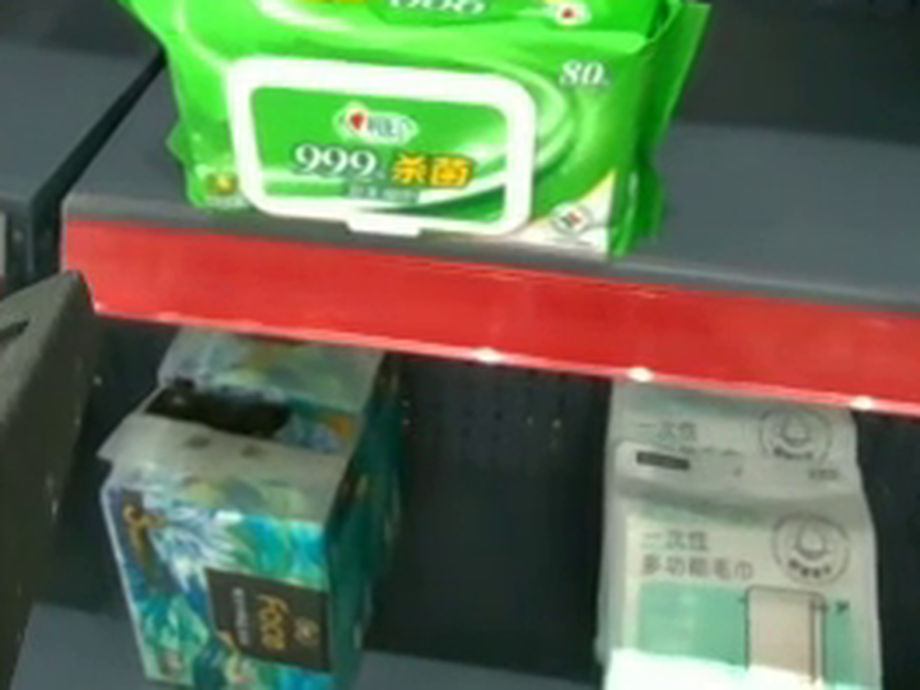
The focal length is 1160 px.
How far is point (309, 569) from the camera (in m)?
0.64
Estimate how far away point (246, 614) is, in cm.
67.4
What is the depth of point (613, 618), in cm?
71.9
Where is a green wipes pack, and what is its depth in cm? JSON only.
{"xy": [414, 92], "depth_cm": 41.2}
